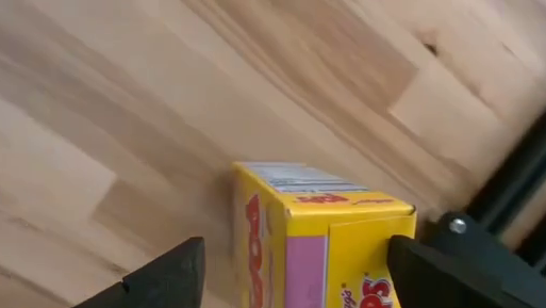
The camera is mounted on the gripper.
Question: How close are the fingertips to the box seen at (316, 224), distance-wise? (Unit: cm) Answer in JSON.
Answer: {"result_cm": 1.1}

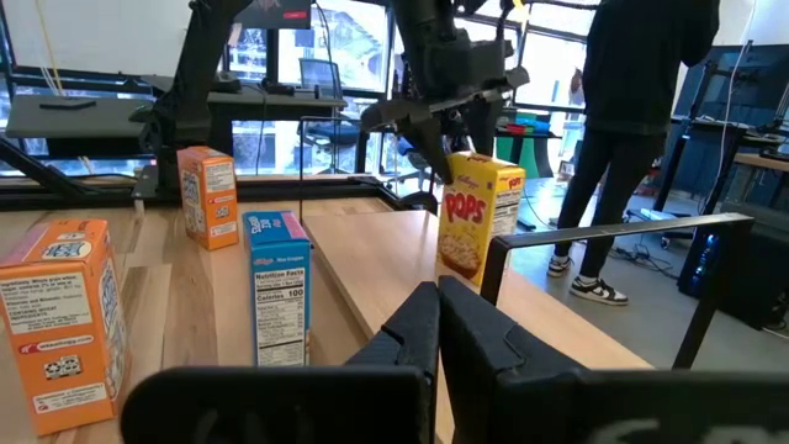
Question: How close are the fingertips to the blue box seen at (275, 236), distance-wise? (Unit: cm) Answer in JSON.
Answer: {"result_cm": 21.3}

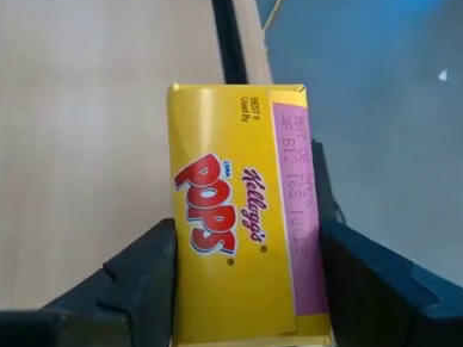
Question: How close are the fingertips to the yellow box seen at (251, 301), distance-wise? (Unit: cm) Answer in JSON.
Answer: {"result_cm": 2.2}

